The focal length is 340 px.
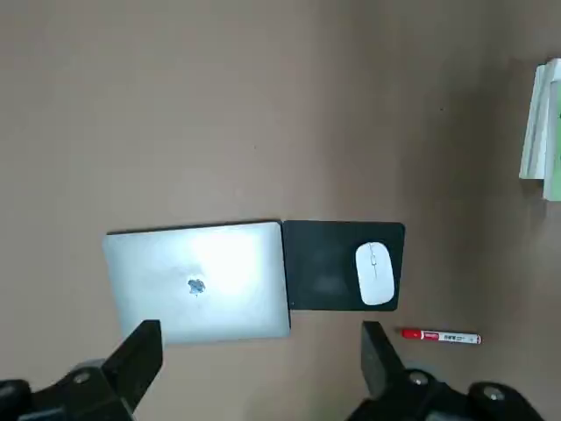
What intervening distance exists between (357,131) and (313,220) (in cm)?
16.2

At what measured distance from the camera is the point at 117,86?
534 millimetres

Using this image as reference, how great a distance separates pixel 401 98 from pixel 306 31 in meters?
0.181

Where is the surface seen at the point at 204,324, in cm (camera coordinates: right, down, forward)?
(-13.9, 19.5, 61.0)

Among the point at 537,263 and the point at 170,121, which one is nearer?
the point at 170,121

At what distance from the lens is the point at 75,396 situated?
0.288 ft

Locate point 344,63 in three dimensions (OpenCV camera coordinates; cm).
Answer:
(9.7, -23.5, 52.4)

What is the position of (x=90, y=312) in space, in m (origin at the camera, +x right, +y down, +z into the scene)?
(-0.350, 0.178, 0.617)

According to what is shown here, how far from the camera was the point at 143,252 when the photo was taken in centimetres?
58.3

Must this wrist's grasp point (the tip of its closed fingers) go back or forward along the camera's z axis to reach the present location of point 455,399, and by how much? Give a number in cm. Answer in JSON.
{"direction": "back", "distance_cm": 6.2}

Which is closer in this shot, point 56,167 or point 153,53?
point 153,53

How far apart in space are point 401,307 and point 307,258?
7.61 inches

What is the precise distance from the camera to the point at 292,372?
63.8cm

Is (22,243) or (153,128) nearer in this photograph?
(153,128)

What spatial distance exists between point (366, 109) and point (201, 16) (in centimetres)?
29.1

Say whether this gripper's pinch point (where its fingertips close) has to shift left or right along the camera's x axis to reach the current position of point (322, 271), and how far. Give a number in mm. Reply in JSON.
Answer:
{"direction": "right", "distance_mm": 78}

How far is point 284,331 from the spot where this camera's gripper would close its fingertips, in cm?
48.5

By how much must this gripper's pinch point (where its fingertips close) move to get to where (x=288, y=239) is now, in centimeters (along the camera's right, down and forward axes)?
(2.0, -1.0, 42.6)

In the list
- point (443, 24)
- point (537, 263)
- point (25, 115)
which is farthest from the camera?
point (537, 263)

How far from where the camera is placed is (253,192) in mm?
568

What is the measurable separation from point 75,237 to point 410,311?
1.986 ft

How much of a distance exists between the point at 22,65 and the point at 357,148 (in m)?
0.544

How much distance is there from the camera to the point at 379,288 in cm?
57.2

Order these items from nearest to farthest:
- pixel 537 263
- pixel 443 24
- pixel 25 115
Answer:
pixel 443 24 → pixel 25 115 → pixel 537 263

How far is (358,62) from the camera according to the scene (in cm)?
52.3

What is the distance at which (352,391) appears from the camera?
64.5 cm

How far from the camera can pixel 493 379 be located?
0.635m
